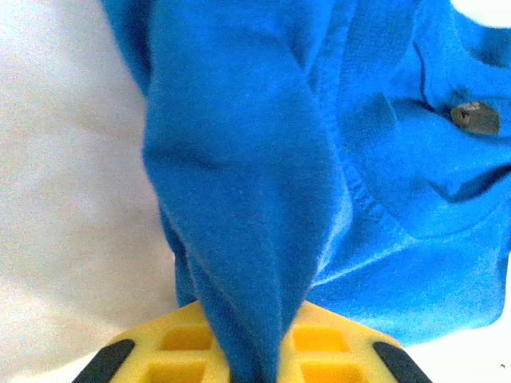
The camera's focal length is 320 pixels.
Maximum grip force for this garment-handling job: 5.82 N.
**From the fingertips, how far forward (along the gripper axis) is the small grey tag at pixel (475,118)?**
about 6.7 cm

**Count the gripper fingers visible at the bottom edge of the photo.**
Two

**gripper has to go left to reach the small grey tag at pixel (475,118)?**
no

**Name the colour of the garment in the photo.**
Blue

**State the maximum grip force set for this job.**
5.82 N

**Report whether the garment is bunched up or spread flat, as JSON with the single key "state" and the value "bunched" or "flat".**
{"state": "bunched"}

